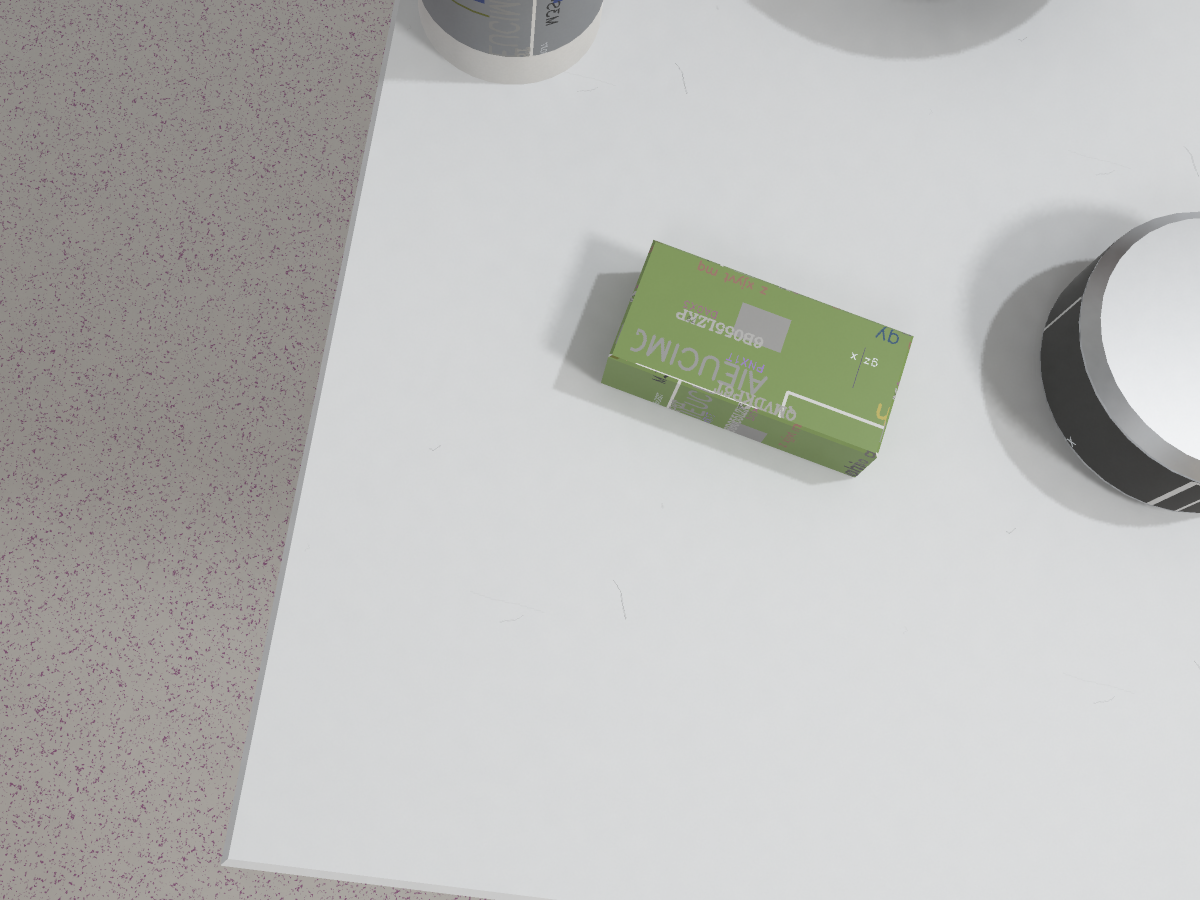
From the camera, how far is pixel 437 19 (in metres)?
0.377

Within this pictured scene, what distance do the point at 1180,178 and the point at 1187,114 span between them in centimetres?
2.5

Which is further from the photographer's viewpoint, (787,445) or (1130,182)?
(1130,182)

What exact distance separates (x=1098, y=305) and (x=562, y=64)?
0.581 feet

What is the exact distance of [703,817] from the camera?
33.4 centimetres

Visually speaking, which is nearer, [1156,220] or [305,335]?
[1156,220]

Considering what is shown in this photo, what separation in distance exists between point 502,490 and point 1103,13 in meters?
0.264

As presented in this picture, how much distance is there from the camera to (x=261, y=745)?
12.95 inches

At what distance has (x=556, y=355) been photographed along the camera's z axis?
0.368 metres

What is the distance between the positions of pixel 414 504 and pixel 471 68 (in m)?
0.140

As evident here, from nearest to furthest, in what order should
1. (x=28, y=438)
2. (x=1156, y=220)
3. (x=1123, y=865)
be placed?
(x=1123, y=865) < (x=1156, y=220) < (x=28, y=438)

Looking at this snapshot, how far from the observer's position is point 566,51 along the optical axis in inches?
15.18

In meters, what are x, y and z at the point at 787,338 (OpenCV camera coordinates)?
(0.053, -0.032, 0.352)

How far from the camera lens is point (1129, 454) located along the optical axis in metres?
0.350

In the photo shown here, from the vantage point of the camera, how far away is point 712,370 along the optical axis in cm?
34.7

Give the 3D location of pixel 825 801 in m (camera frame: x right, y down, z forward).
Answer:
(0.061, 0.096, 0.339)

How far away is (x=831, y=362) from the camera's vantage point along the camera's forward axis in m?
0.351
